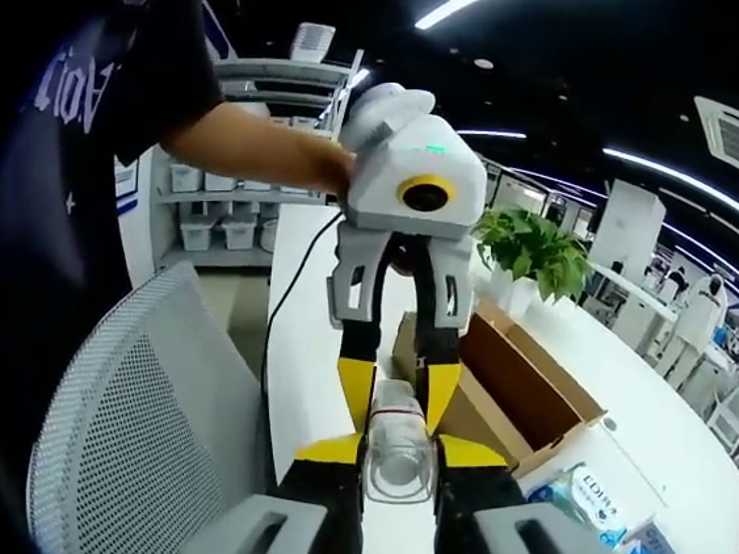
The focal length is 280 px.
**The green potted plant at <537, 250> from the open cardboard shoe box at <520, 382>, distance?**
Around 39.6cm

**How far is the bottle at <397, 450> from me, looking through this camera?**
Around 8.5cm

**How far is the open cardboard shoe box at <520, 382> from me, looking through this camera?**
Around 36.6cm

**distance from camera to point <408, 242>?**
Around 18.3cm

